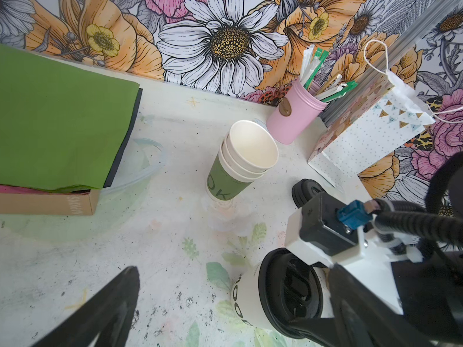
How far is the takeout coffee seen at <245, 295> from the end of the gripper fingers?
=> 19.0 centimeters
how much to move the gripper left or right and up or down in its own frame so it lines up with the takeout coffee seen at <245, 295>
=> 1.5 centimeters to the right, 16.4 centimeters down
